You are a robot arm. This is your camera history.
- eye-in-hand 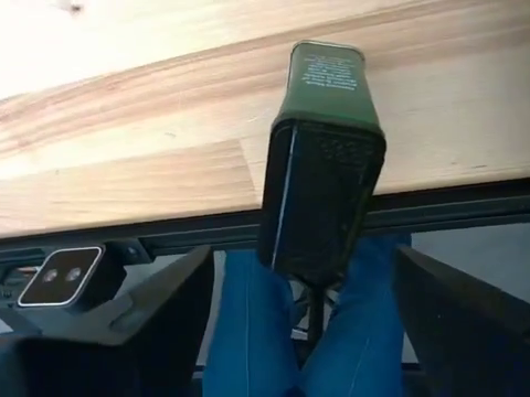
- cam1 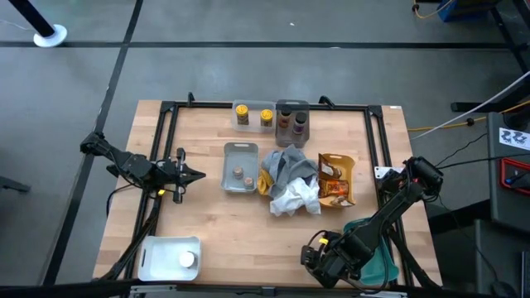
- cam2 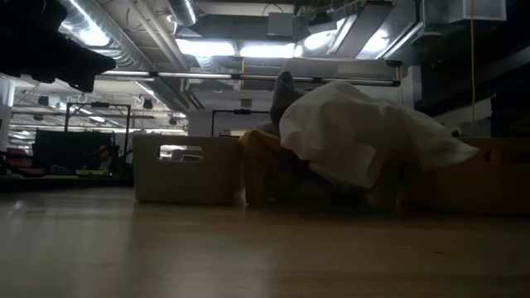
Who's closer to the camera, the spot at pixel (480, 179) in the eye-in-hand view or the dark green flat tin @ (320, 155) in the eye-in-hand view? The dark green flat tin @ (320, 155) in the eye-in-hand view.
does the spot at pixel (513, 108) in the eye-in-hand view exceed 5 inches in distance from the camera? Yep.
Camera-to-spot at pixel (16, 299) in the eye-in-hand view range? 9.3 inches.
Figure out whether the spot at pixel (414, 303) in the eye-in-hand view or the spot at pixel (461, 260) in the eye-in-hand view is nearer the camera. The spot at pixel (414, 303) in the eye-in-hand view.
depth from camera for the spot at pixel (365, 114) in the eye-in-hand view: 3.9 inches.
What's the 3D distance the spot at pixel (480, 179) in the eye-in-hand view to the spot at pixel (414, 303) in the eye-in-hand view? 4.9 inches.
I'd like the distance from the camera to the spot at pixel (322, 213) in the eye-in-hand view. 4.2 inches.
